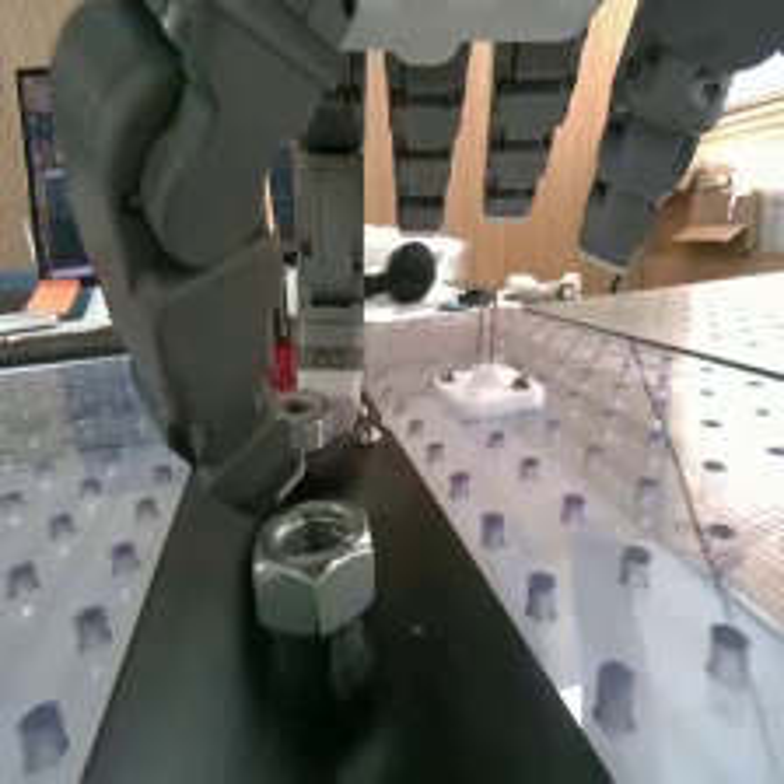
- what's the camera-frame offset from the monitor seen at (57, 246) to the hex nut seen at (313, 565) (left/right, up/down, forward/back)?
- right 66.0 cm, down 23.4 cm, back 87.0 cm
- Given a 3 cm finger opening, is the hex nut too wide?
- no
